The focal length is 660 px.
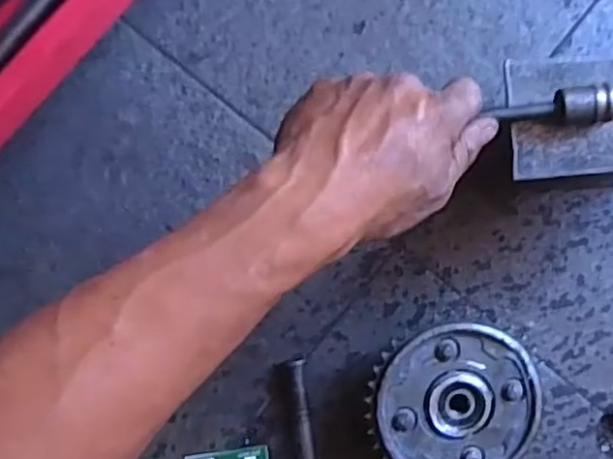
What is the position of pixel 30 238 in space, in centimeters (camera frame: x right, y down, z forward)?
(-20.7, 1.1, 56.8)

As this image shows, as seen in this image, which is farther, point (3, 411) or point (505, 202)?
point (505, 202)

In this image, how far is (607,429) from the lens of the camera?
1.776 ft

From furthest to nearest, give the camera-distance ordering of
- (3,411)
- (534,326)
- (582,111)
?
(534,326), (582,111), (3,411)

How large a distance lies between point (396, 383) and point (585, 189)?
0.24 meters

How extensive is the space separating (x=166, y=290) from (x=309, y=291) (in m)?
0.25

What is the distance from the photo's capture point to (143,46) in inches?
22.19

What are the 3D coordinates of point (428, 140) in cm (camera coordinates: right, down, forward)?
(6.6, -4.7, 34.8)

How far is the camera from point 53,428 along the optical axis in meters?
0.29

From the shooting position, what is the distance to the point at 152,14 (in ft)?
1.85

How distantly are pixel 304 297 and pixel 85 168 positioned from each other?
7.63 inches

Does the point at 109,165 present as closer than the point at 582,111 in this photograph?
No

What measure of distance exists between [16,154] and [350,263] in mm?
266

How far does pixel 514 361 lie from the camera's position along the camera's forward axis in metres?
0.49

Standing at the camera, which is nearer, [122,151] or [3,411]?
[3,411]

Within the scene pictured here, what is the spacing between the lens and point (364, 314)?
55.5cm

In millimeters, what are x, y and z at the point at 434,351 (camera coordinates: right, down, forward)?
(99, 94, 490)

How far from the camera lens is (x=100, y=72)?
0.56 metres

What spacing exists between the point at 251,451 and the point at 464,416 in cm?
18.4

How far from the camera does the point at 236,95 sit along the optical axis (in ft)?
1.83

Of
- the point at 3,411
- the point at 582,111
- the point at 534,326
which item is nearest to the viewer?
the point at 3,411

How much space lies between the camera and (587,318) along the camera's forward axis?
540 mm

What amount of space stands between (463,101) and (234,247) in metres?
0.15
